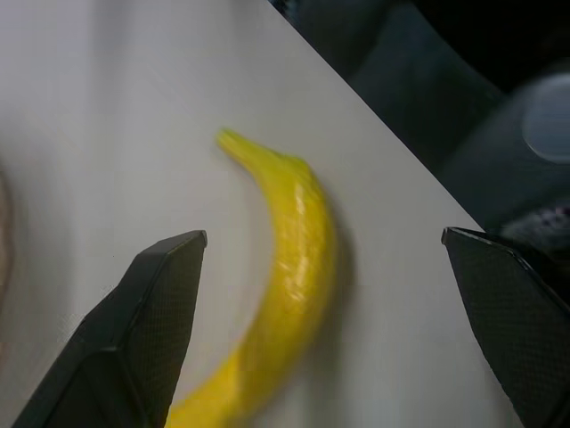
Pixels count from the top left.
Which is closer to where the photo was taken from, the point at [302, 206] or the point at [482, 290]?
A: the point at [482, 290]
B: the point at [302, 206]
A
Roughly how far is the point at [302, 206] from the banana located at [285, 294] in the actual scene?
A: 34 mm
B: 58 mm
A
depth from camera for the banana located at [285, 294]
A: 181 mm
B: 129 mm
B
Which one is closer to the lens, the point at [364, 304] or the point at [320, 71], in this image?
A: the point at [364, 304]
B: the point at [320, 71]
A
